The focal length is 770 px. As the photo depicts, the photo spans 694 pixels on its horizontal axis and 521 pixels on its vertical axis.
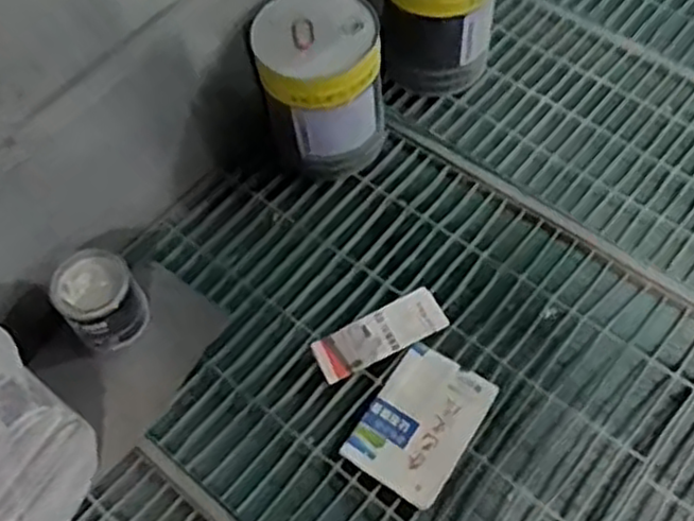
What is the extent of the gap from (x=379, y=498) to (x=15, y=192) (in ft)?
2.874

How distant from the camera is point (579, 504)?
1.445m

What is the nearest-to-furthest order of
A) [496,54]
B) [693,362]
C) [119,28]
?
[119,28], [693,362], [496,54]

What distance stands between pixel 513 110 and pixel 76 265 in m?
1.068

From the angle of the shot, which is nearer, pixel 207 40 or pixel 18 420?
pixel 18 420

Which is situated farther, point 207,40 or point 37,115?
point 207,40

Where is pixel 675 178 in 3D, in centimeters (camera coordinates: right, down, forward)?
(73.4, -18.3, 172.4)

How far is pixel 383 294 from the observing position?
5.523ft

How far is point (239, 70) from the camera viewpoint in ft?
5.503

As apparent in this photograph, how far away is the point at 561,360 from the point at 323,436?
51.4 cm

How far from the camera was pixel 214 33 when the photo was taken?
63.54 inches

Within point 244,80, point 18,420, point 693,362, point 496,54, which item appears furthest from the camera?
point 496,54

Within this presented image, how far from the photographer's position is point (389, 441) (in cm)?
148.4

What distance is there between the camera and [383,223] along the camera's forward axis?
5.848 ft

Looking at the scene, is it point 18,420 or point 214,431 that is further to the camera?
point 214,431

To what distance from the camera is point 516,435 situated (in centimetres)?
152.2

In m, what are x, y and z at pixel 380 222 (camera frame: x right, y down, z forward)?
(0.078, -0.089, 1.785)

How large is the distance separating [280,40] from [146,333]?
2.215 feet

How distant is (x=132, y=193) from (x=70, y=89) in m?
0.337

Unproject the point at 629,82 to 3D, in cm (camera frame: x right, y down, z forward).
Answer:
(68.7, -43.3, 187.2)

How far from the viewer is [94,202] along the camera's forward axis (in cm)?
157.5

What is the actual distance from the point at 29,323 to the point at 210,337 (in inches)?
14.97

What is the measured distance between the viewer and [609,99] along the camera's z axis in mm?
1857
